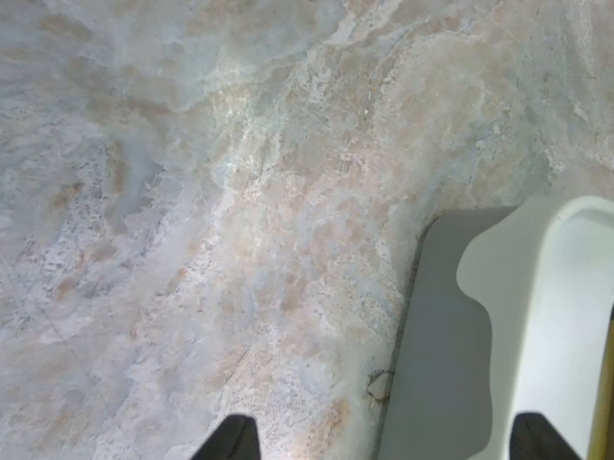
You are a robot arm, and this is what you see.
what is distance of the spot at pixel column 245, row 225 to the camera
Use cm. Number only.

19.8

At what distance from the camera does the spot at pixel column 427, row 238 appear, in cm? Number only.

21.6

Camera-wise, the spot at pixel column 259, row 18 or the spot at pixel column 571, row 230, which is closer?

spot at pixel column 571, row 230

Check whether the distance from the camera to the spot at pixel column 176, row 396 is below 40 cm.

yes

Can you tell how far the spot at pixel column 377, row 399 is from the camera, in cm? Number only.

21.6

How far into the scene is the spot at pixel column 230, row 9, counting from the camera, in cm? Number only.

19.4

